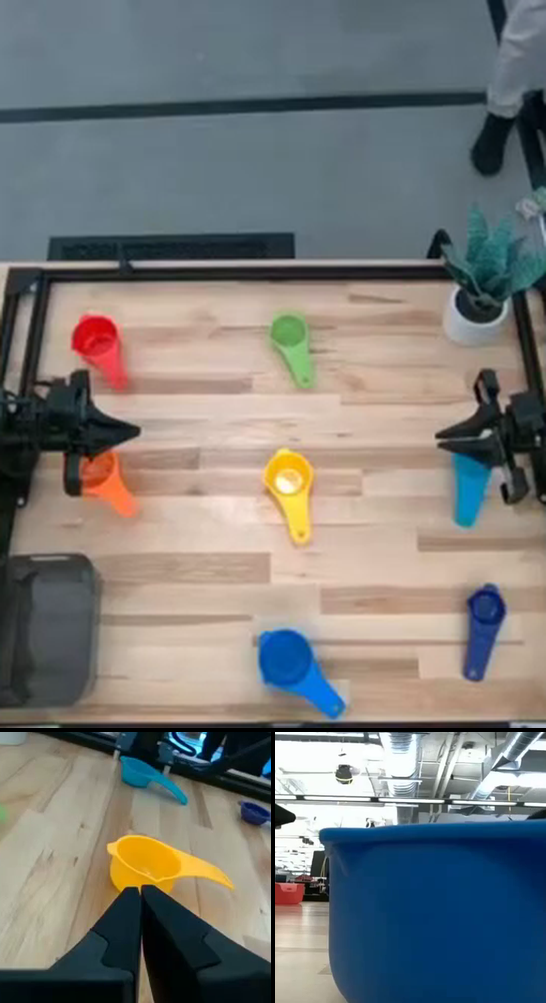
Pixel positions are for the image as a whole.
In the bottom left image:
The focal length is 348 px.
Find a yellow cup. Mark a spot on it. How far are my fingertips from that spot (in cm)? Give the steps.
Where the fingertips would meet: at (139, 901), depth ≈ 11.0 cm
Yellow cup: at (149, 862), depth ≈ 36.1 cm
Ahead = object depth - fingertip depth = 36.1 - 11.0 = 25.1 cm
Right of the fingertips ≈ 3.4 cm
Down from the fingertips ≈ 0.3 cm
Distance = √(ahead² + right² + down²) = √(25.1² + 3.4² + 0.3²) = 25.3 cm
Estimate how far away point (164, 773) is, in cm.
70.8
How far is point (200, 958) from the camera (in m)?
0.062
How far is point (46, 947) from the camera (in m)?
0.265
